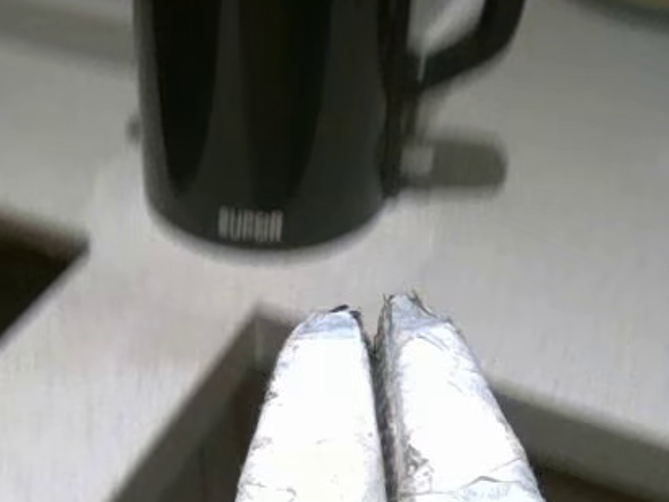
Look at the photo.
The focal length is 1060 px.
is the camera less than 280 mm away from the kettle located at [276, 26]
no
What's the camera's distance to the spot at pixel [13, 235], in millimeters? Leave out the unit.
590
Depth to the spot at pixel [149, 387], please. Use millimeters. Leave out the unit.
489
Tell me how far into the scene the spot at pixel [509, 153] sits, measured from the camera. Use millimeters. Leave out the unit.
643
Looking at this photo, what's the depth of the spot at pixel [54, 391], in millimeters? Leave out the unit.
484
